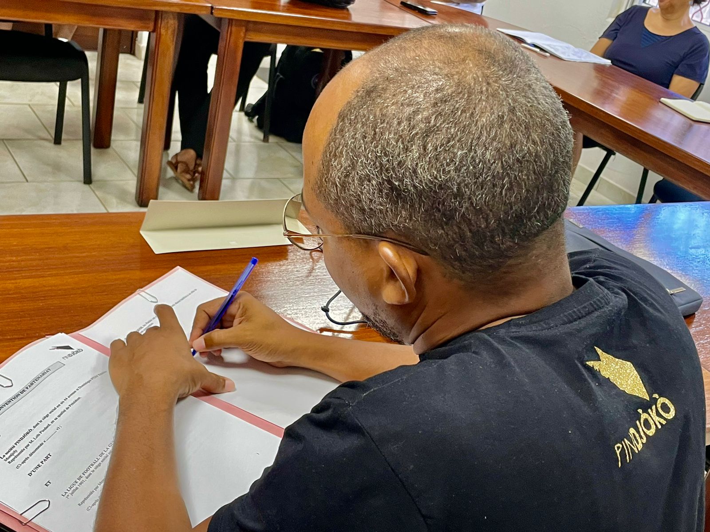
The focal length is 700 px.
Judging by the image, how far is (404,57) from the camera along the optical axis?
64 centimetres

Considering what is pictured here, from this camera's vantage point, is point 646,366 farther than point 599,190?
No

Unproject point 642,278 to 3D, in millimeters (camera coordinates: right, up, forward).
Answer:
(346, -15, 845)

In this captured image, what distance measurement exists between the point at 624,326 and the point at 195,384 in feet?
1.61

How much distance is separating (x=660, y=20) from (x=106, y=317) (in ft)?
11.6

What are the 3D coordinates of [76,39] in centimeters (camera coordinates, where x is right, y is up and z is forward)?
(-178, 145, 447)

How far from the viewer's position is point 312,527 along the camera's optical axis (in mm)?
555

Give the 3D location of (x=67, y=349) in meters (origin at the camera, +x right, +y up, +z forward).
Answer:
(-0.36, -0.10, 0.87)

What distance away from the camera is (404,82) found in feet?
2.04

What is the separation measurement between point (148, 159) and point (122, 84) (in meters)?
1.83

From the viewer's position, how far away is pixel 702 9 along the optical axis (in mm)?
3912

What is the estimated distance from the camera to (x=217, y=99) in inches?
101

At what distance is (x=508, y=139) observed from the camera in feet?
1.96

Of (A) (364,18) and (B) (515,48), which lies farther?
(A) (364,18)

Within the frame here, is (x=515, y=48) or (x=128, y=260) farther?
(x=128, y=260)

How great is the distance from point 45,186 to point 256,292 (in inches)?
82.7

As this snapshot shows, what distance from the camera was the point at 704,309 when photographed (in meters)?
1.37

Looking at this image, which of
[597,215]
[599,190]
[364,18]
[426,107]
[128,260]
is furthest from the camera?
[599,190]

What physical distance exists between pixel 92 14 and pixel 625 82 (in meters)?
2.02

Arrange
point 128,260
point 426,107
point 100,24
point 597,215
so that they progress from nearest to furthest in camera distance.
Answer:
point 426,107
point 128,260
point 597,215
point 100,24

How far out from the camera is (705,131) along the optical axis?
7.54 ft

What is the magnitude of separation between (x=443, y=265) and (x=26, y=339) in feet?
1.78

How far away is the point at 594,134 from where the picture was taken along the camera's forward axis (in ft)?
7.72
